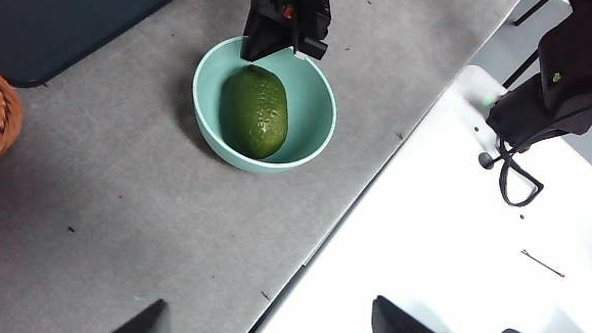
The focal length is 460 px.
Find how much the whole avocado is above or below the end effector axis, per the wrist camera. Measure in cm. A rough figure will do. Tell me briefly.
Looks like 1 centimeter up.
What's the approach-axis offset to the whole avocado from the fingertips? Measure in cm. A rough figure will do. Tell me briefly.
27 centimeters.
I want to know the distance between the gripper fingertips and the bowl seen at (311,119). Measure in cm. A rough figure will do. Answer in a sentence.
The gap is 31 centimeters.
